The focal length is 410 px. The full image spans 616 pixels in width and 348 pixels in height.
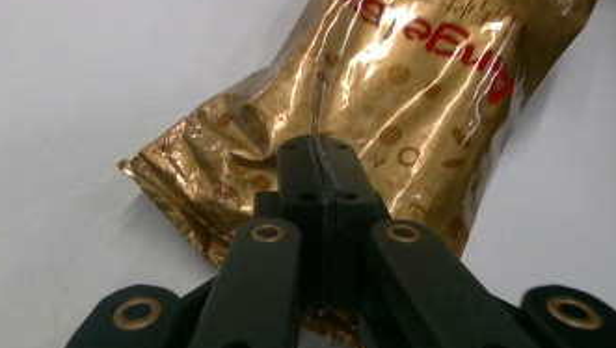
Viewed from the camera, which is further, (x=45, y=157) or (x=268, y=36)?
(x=268, y=36)

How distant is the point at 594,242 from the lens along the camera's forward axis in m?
0.142

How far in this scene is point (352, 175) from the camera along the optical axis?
87 millimetres

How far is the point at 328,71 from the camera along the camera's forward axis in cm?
11.8

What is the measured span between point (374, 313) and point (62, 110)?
11.9cm

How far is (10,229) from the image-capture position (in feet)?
0.351

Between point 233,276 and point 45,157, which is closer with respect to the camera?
point 233,276

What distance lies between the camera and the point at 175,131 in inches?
4.12

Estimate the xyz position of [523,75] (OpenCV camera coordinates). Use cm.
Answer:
(6.7, -3.1, 12.9)

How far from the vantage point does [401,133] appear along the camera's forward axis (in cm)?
11.3

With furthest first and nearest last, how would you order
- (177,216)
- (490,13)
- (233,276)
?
(490,13), (177,216), (233,276)

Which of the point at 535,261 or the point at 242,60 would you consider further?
the point at 242,60

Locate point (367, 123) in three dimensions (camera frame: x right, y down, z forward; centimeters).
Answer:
(1.6, -1.4, 11.4)

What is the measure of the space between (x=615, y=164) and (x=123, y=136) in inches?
7.22

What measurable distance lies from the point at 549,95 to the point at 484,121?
0.277 feet

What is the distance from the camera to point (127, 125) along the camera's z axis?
5.19 inches

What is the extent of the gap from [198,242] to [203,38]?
9.3cm

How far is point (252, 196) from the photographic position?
103 millimetres

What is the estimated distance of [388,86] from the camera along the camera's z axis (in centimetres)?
11.8

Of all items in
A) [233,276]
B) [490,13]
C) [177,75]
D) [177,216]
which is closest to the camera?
[233,276]

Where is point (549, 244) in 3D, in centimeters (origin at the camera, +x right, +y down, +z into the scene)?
(8.0, 2.4, 13.8)

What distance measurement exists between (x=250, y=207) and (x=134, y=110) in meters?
0.064

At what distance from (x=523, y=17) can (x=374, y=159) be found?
64 millimetres
